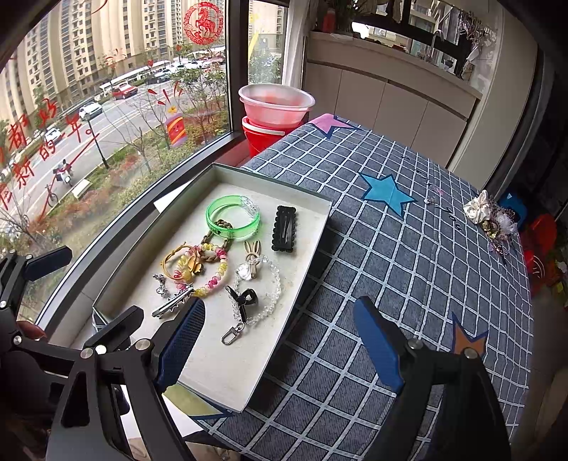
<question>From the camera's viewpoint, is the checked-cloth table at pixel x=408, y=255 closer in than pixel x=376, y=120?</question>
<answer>yes</answer>
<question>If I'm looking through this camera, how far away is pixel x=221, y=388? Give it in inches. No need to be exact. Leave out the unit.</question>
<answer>7</answer>
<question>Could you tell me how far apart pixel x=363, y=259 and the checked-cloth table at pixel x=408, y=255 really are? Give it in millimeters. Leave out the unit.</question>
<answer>83</answer>
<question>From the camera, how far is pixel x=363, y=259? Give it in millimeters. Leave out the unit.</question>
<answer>286</answer>
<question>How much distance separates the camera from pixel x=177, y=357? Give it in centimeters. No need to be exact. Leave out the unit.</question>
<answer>7</answer>
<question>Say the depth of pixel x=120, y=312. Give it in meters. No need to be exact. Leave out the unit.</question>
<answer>0.22</answer>
